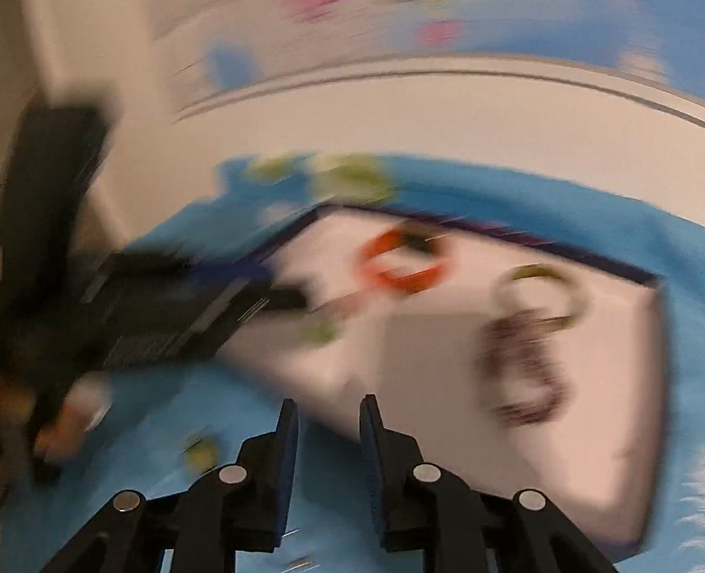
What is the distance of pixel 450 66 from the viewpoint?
272 millimetres

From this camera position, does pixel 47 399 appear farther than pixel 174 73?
No

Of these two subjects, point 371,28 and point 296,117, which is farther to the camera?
point 296,117

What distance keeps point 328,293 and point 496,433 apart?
0.155 metres

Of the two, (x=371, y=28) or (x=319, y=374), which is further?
(x=371, y=28)

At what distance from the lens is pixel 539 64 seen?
22.2 cm

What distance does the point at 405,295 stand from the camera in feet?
0.796

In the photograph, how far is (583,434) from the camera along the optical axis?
13.8 cm

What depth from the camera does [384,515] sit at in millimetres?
63

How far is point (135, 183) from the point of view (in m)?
0.843

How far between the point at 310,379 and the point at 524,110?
0.286 m

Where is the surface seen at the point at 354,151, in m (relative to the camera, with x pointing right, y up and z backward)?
(0.004, 0.161, -0.396)

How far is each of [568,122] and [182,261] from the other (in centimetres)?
31.9

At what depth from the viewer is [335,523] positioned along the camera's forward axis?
0.130 meters

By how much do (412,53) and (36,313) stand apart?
0.351 metres

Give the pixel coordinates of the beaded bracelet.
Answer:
(524, 373)

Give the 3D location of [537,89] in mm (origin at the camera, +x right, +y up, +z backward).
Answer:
(162, 175, -238)

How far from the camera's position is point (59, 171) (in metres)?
0.081
